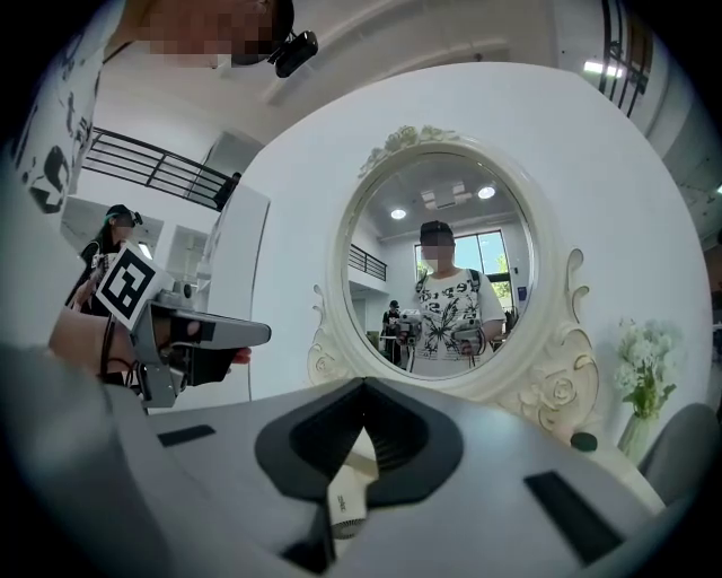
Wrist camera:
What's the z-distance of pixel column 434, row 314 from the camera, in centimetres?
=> 34.7
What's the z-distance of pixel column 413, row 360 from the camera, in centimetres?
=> 35.0
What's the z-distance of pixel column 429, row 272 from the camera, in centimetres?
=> 37.0
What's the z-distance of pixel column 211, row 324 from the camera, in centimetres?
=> 12.8
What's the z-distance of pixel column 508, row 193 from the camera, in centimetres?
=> 26.3
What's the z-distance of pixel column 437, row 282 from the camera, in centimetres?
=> 35.6
